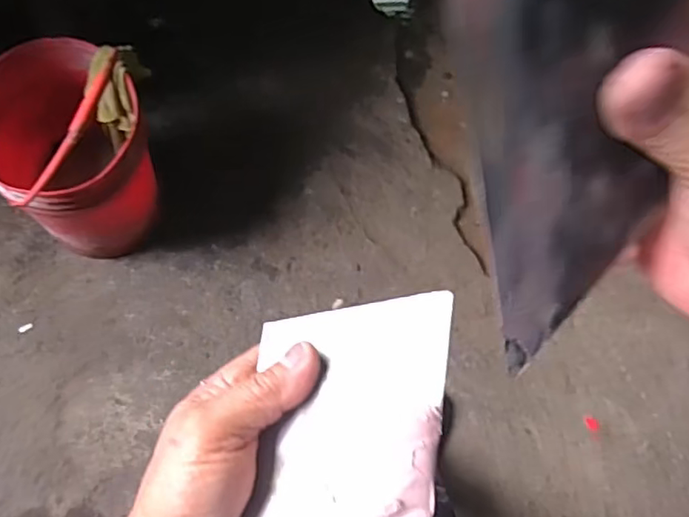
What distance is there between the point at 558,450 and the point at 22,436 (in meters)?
1.141

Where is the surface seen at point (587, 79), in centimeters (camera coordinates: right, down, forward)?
(7.0, -5.1, 20.2)

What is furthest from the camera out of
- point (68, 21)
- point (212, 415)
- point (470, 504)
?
point (68, 21)

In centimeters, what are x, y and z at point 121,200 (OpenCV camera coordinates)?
(-43.9, -11.3, 111.7)

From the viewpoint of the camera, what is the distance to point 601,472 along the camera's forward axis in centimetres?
129.7

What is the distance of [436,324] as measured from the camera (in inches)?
9.73

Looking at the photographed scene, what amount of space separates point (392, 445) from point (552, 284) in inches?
3.19

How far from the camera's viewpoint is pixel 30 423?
1103 mm

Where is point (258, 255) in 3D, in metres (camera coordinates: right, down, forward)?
(-0.209, -0.004, 1.368)

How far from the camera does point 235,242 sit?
4.532ft

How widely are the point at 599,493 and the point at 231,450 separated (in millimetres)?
1275

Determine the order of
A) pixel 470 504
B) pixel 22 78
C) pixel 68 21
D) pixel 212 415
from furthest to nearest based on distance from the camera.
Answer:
pixel 68 21
pixel 470 504
pixel 22 78
pixel 212 415

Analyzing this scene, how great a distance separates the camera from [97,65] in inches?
40.98

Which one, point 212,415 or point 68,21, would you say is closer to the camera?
point 212,415

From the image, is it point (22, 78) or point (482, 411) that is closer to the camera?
point (22, 78)

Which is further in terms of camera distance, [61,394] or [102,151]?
[102,151]

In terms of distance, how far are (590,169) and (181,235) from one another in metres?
1.254

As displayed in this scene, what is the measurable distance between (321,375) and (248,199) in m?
1.192

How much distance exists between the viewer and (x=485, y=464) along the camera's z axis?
1.280m

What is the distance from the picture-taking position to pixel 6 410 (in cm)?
108.7

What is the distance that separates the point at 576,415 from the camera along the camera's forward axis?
52.34 inches

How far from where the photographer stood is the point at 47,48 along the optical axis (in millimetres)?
1072

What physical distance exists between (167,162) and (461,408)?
2.942ft
